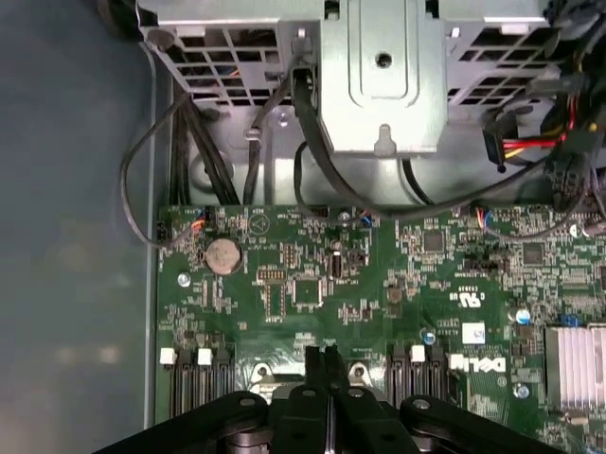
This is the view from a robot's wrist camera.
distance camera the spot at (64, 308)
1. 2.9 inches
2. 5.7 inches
2

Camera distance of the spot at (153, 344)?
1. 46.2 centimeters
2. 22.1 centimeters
2

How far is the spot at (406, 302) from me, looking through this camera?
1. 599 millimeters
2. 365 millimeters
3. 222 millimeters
3

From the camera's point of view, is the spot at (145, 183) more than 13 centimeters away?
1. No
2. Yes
2

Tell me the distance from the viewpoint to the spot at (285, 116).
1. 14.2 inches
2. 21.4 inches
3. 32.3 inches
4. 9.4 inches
4

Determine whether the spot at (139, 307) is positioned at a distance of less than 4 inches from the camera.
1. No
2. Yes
1

